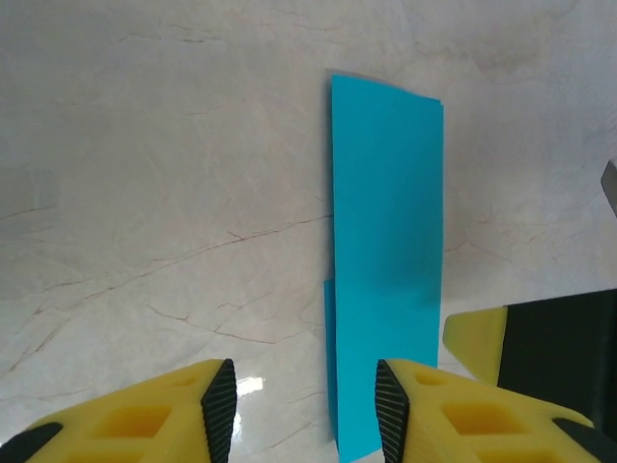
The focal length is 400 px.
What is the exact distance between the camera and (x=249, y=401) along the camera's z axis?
177mm

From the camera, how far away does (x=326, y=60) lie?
19.0 centimetres

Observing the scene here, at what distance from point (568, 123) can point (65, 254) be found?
15.78 inches

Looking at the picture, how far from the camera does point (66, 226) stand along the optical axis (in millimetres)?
130

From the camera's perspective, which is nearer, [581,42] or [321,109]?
[321,109]

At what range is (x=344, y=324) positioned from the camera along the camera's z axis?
206 mm

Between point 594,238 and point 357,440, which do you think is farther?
point 594,238

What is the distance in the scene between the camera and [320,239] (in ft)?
0.641

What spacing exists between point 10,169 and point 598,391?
208 millimetres

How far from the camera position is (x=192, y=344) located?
159mm

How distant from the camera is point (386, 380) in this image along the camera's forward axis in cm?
8.3

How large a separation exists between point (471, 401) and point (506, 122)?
0.275 meters

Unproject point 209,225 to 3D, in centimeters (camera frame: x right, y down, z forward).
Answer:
(-4.0, -0.2, 16.0)

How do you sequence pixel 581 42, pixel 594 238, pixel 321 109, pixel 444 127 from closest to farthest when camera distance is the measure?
1. pixel 321 109
2. pixel 444 127
3. pixel 581 42
4. pixel 594 238

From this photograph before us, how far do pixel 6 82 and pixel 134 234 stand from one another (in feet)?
0.197

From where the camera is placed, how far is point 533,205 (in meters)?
0.326

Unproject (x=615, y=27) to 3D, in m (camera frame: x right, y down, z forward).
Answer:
(0.313, -0.208, 0.408)

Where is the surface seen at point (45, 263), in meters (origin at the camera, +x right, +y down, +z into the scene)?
(-0.085, 0.010, 0.127)

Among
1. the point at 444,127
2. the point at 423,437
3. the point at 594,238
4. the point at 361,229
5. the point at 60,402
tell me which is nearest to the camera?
the point at 423,437

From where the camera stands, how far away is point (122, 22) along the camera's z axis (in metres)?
0.136

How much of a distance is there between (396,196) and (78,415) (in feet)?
0.624

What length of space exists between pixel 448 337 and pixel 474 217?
4.54 inches

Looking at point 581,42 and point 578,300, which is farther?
point 581,42
